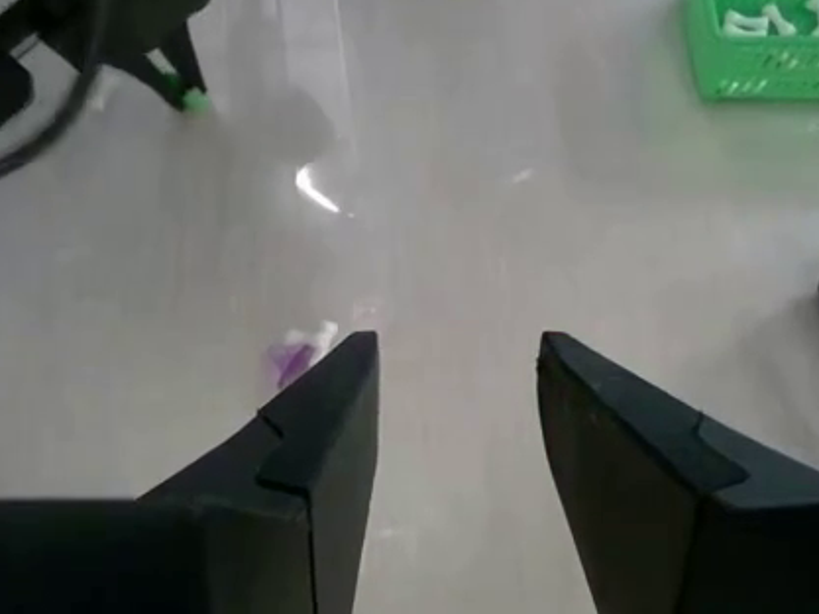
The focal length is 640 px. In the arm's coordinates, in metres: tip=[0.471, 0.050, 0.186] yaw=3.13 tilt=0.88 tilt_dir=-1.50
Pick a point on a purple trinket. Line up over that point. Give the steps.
Purple trinket: at (295, 354)
Going straight down, the gripper lands at: (483, 515)
Offset right in the image ≈ -0.085 m
Offset up in the image ≈ 0.072 m
Image right, in the arm's axes = (cos(yaw), sin(yaw)) = (cos(3.13), sin(3.13)) = (-1.000, 0.012)
Image up, in the arm's axes = (-sin(yaw), cos(yaw)) = (-0.012, -1.000)
Move = offset right · image right + offset up · image up = -0.085 · (-1.000, 0.012) + 0.072 · (-0.012, -1.000) = (0.084, -0.073) m
Target = tip + move = (0.471, 0.050) + (0.084, -0.073) = (0.555, -0.023) m
Length of the move = √(0.084² + (-0.073)²) = 0.111 m
Lined up before moving (within 0.02 m)? 0.111 ≥ 0.02, so no
